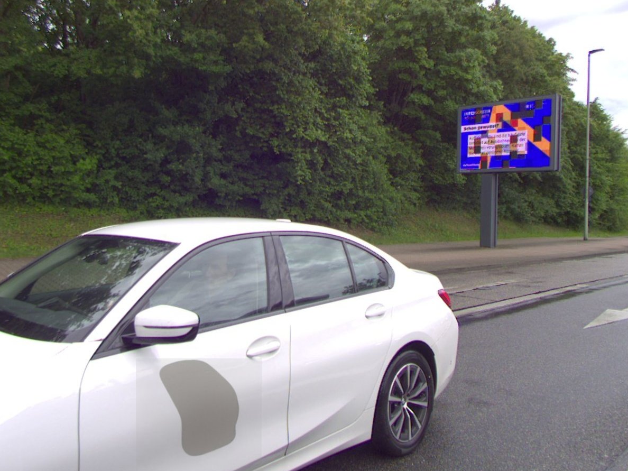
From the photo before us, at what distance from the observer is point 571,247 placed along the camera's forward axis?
23614 millimetres

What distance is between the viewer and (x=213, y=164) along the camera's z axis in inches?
698

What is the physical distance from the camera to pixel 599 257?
20.4 meters

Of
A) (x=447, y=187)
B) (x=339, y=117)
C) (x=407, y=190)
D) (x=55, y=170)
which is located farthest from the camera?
(x=447, y=187)

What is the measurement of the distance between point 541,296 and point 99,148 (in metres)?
13.2

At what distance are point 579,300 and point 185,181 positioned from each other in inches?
474

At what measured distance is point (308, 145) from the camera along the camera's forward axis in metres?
21.5

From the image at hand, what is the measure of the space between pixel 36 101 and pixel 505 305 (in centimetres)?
1565

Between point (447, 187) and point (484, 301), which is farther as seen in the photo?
point (447, 187)

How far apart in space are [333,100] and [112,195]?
28.7 ft

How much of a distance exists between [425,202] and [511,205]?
7.79m

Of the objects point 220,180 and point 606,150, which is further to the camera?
point 606,150

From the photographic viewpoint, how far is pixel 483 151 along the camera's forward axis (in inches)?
891

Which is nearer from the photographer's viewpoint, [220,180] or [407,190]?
[220,180]

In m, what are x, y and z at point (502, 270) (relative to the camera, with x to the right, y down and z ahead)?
(4.94, 0.88, 14.78)

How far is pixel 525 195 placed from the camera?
1446 inches

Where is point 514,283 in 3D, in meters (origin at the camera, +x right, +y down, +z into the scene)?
(4.29, 0.98, 12.12)

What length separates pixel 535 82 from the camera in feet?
106

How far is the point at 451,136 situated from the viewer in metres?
31.5

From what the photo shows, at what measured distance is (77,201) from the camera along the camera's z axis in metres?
16.1

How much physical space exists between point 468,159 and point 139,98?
1376 cm

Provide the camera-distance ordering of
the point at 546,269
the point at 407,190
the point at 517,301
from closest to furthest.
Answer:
the point at 517,301 < the point at 546,269 < the point at 407,190

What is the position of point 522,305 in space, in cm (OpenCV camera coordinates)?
(339, 109, 923)
